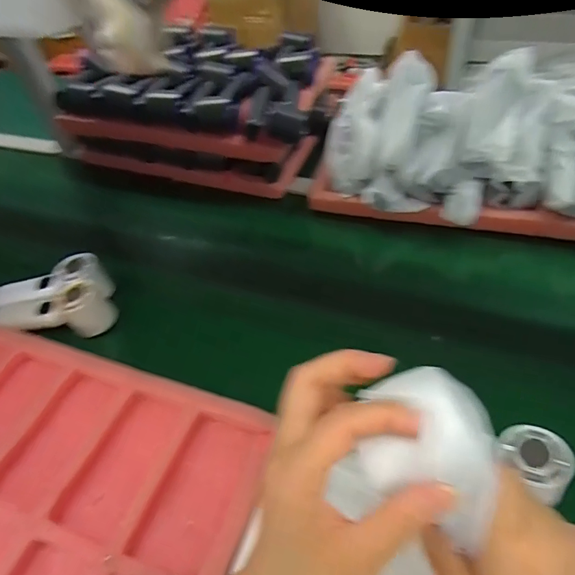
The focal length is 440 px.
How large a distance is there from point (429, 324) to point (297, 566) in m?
0.696

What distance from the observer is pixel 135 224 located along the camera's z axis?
90.6cm

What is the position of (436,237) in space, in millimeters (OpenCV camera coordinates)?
(252, -85, 746)

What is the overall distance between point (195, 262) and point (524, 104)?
26.19 inches

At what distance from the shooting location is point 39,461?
0.440 m

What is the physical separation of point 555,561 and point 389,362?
12.0 centimetres

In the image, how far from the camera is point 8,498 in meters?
0.420

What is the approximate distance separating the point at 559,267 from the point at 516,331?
6.90 inches

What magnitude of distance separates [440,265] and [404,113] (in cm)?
27.8

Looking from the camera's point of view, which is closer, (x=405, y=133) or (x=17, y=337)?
(x=17, y=337)

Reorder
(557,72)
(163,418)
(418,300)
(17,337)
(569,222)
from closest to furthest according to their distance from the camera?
(163,418) < (17,337) < (569,222) < (418,300) < (557,72)

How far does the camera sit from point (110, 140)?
822 millimetres

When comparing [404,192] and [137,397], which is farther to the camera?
[404,192]

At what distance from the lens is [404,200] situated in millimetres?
652

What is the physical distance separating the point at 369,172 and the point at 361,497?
0.520 m

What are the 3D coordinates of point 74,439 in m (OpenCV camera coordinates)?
(-0.217, 0.155, 0.449)

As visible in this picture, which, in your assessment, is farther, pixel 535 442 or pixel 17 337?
pixel 17 337

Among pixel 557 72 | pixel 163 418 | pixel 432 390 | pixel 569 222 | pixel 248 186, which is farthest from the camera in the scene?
pixel 557 72

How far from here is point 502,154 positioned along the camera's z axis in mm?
584

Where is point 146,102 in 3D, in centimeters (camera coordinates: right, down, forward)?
(-23.0, -30.0, 71.7)

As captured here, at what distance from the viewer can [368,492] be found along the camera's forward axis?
0.221 m

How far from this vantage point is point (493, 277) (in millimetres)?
754

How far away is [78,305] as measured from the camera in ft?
1.795
